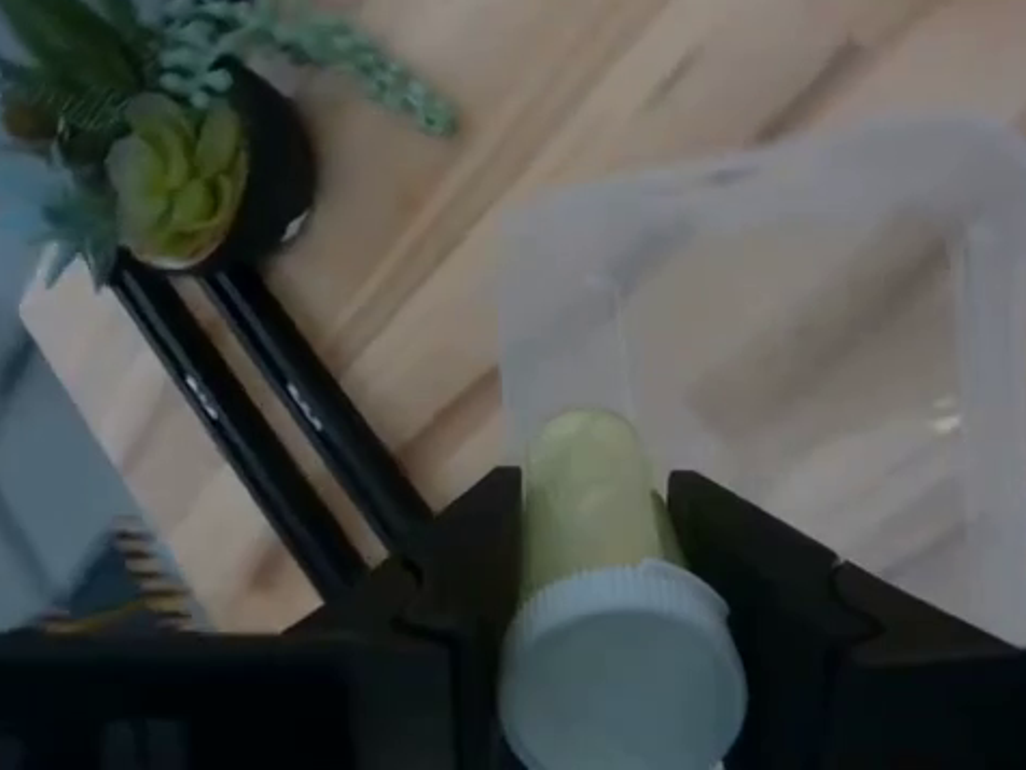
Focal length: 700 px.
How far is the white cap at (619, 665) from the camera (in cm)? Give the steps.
Physical span ≈ 2.5 cm
Edge pixels: (505, 665), (740, 665)
Span in the image = 740 − 505 = 235 px
Depth = focal length × physical span / span in the image = 700 × 2.5 / 235 = 7.4 cm
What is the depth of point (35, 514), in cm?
187.5
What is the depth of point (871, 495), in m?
0.25
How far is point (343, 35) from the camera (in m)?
0.31
